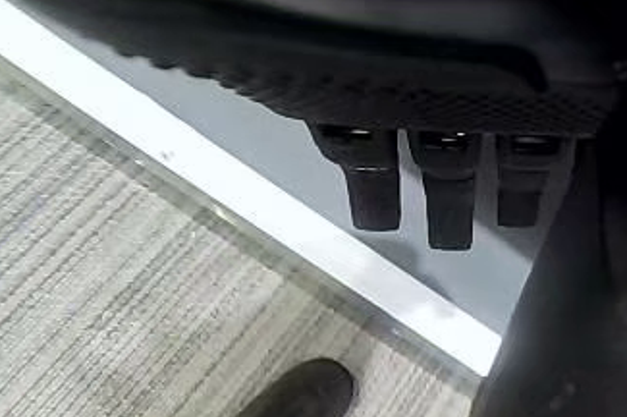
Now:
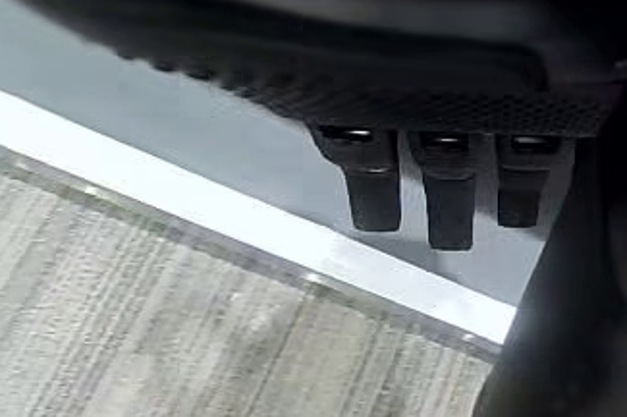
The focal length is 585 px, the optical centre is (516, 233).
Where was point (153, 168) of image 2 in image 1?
[487, 329]
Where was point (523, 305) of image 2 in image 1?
on the gripper
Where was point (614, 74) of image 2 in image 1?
on the gripper
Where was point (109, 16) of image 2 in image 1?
on the gripper
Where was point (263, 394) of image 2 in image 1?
out of view
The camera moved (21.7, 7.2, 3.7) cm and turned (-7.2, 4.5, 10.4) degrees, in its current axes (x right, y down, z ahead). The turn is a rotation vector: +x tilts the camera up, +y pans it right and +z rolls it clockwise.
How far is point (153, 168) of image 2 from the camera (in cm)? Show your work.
Match in image 1: (487, 329)
Lens distortion: small
With the camera's turn undone = (487, 329) rotated by (7.2, -4.5, -10.4) degrees = (453, 263)
Parallax in x = 453 - 153 = 300 px
Pixels from centre = 453 - 516 = -63 px
Depth = (focal length × move right - pixels from centre × move ahead) / parallax = (585 × 21.7 - (-63) × 3.7) / 300 = (12694.5 - (-233.1)) / 300 = 12927.6 / 300 = 43.1 cm
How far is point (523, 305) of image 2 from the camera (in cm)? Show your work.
Match in image 1: it moves with the camera, so can't triangulate
Estimated depth ≈ 7.8 cm
